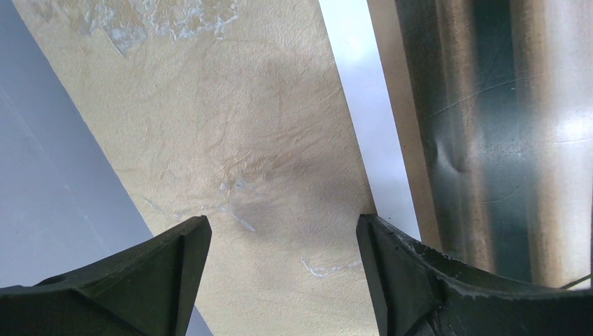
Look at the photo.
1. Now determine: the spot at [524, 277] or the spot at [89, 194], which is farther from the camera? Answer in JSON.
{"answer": "spot at [89, 194]"}
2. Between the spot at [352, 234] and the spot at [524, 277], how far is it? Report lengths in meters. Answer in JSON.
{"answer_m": 0.082}
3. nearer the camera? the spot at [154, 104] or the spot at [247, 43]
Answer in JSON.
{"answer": "spot at [247, 43]"}
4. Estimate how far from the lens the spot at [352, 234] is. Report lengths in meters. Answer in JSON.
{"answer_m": 0.157}
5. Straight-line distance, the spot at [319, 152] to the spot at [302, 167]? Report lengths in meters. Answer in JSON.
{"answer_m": 0.013}
